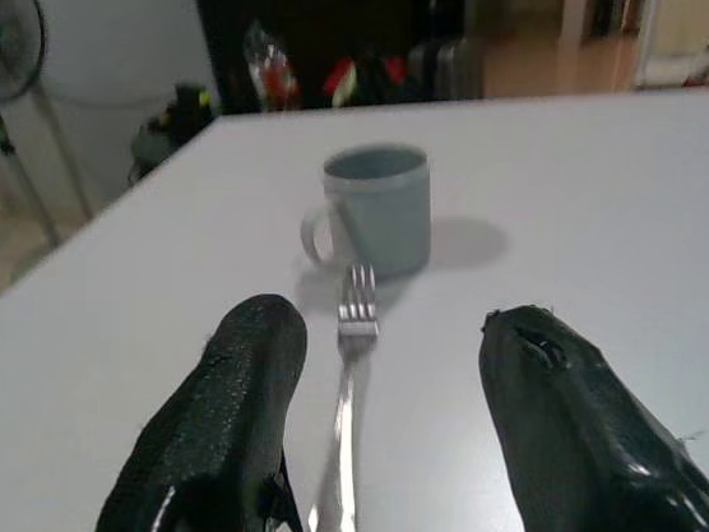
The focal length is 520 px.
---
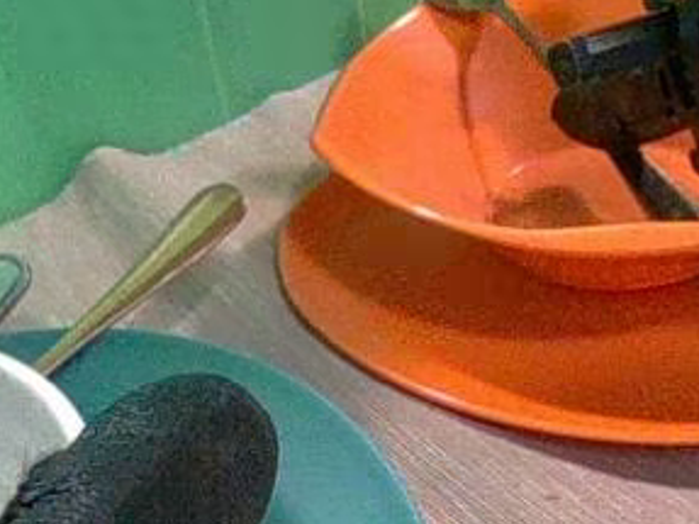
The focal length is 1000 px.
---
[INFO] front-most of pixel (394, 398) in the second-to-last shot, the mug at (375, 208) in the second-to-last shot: pixel (394, 398) in the second-to-last shot
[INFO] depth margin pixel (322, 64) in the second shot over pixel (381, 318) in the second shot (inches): 6.0
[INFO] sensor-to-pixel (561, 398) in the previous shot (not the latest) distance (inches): 2.7
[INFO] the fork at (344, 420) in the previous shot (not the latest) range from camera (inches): 10.6
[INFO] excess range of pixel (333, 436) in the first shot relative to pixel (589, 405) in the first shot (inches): 7.6
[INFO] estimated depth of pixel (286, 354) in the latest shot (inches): 11.5
